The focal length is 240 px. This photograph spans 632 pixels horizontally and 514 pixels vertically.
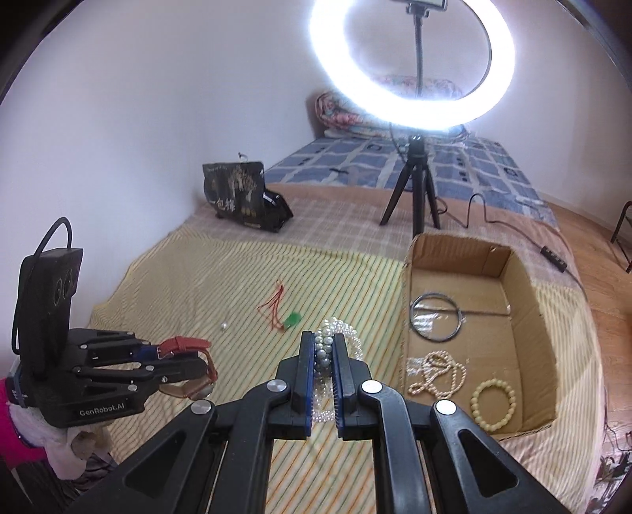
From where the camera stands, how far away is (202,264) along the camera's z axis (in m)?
0.444

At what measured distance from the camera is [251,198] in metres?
0.461

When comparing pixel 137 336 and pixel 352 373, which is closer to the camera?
pixel 352 373

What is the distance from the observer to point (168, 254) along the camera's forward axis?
0.491 metres

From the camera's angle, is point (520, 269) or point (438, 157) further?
point (438, 157)

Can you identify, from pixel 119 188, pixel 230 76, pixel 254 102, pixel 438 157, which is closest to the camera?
pixel 119 188

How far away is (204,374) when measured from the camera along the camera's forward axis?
0.167 metres

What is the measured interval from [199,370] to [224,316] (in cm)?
19.1

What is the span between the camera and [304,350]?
101 millimetres

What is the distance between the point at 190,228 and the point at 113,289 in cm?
26.0

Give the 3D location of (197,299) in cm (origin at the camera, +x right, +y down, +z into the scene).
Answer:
(-20.6, 4.0, 37.7)

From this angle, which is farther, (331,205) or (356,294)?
(331,205)

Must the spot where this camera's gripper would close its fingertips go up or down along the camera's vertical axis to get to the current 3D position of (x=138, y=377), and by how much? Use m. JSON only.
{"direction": "down", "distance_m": 0.030}

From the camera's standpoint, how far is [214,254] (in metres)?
0.460

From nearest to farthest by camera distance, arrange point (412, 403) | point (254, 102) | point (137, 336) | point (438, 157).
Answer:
point (412, 403) < point (137, 336) < point (254, 102) < point (438, 157)

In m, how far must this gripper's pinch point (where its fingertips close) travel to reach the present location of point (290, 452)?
0.165

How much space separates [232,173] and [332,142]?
74.5 cm

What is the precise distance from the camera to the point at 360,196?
0.549 metres

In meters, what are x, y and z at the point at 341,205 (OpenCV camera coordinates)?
(0.052, -0.156, 0.530)

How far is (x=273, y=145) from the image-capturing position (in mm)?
869

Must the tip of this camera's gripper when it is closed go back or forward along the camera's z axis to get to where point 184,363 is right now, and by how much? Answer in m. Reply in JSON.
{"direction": "forward", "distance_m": 0.025}

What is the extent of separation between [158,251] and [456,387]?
2.112 feet

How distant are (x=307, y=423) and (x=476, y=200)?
2.160ft

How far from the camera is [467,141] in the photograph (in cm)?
95.7

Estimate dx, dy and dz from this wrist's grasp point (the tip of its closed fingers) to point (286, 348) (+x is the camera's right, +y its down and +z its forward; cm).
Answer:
(-4.1, 5.5, 16.4)

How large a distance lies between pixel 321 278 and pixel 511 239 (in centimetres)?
39.2

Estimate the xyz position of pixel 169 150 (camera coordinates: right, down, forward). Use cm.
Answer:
(-39.7, -33.3, 49.8)
